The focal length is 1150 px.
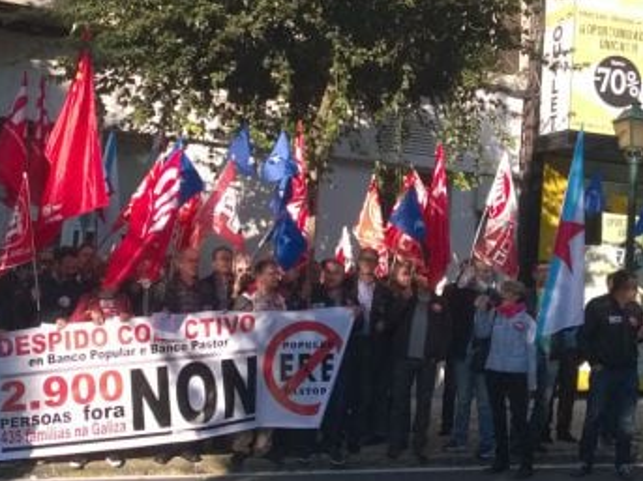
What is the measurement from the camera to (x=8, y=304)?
367 inches

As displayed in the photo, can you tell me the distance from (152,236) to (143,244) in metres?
0.11

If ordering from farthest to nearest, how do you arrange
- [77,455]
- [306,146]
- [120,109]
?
[120,109]
[306,146]
[77,455]

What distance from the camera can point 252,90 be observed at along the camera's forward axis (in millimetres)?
11754

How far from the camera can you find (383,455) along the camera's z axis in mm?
10458

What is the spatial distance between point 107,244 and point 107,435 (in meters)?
4.64

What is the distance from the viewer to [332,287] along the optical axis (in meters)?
10.3

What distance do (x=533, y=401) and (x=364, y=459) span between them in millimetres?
1687

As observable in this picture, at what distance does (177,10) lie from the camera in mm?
10823

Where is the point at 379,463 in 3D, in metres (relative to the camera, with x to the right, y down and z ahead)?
(0.51, 1.96, 10.18)

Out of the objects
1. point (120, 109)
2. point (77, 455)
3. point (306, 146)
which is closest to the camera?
point (77, 455)

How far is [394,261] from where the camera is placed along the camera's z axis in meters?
10.9

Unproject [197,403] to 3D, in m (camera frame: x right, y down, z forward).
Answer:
(-1.03, 1.36, 9.59)

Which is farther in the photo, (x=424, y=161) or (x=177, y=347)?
(x=424, y=161)

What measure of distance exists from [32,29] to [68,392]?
6.57 metres

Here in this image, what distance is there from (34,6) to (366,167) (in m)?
4.94

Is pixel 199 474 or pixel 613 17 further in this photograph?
pixel 613 17

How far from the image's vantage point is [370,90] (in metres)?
11.5

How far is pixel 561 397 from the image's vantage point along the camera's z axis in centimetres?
1150

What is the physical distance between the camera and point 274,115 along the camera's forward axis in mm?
11966

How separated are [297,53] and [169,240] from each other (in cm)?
241

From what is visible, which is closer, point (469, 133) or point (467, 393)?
point (467, 393)

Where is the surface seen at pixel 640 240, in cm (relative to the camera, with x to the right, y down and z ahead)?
(465, 0, 1699)
